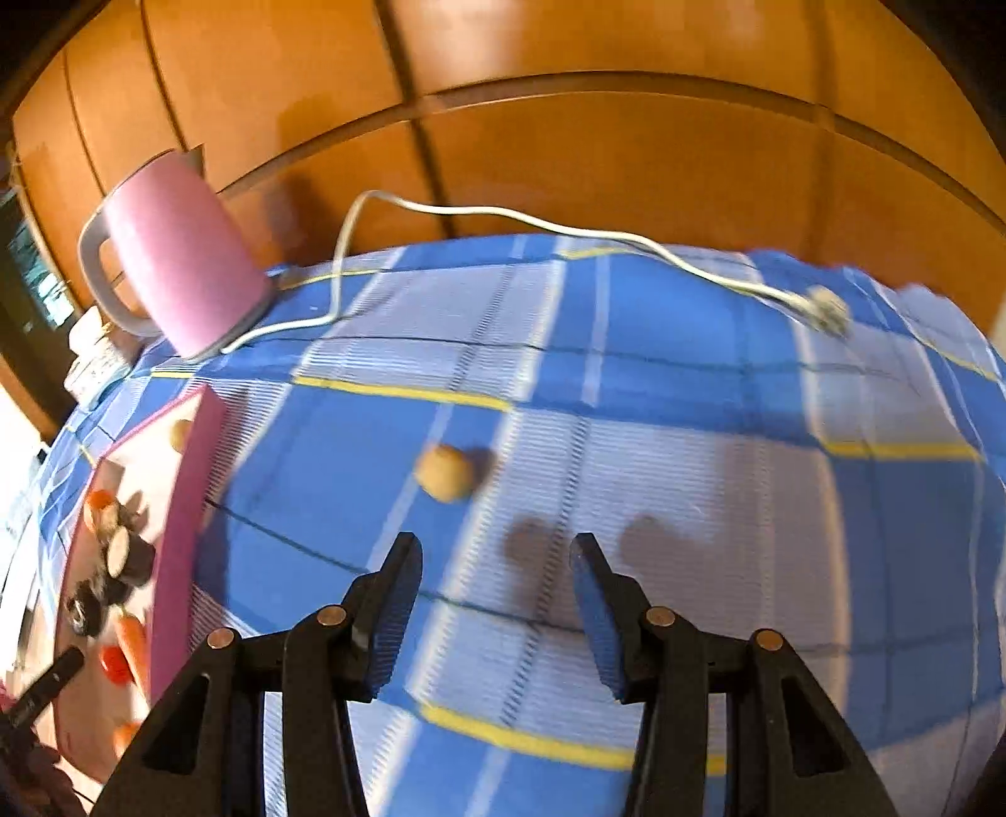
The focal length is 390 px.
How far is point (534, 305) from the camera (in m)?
0.27
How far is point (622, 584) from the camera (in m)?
0.09
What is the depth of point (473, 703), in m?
0.12
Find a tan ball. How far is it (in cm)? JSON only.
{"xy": [445, 472], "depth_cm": 16.8}
